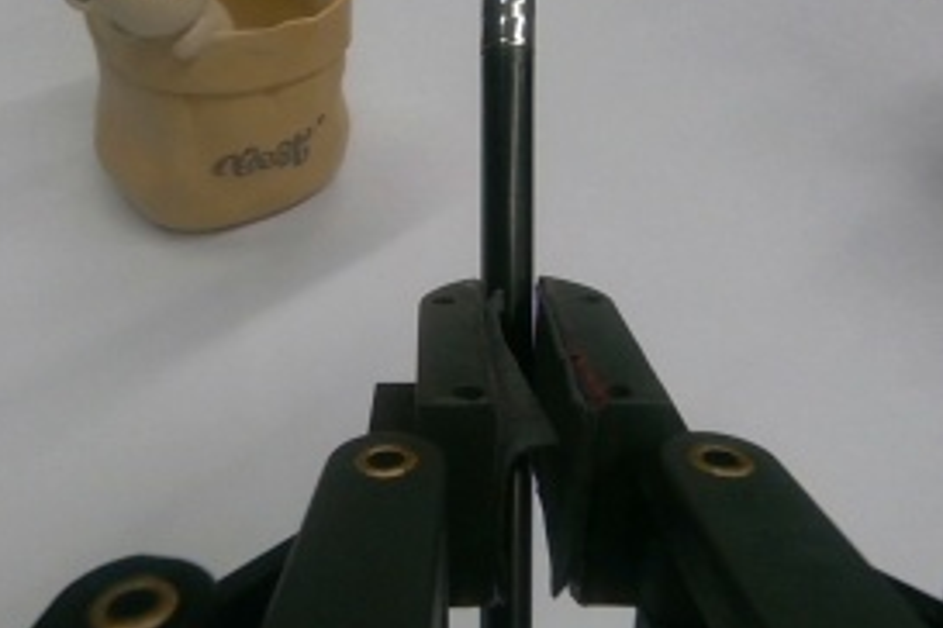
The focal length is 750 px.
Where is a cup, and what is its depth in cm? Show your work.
Location: (222, 77)
Opposite edges: (98, 60), (343, 70)
Apparent span = sqrt((343 - 98)^2 + (70 - 60)^2) = 245 px
Physical span: about 7.0 cm
Depth = focal length * physical span / apparent span = 750 * 7.0 / 245 = 21.4 cm
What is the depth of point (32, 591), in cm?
18.3
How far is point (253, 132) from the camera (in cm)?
22.6
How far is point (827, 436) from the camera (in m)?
0.252
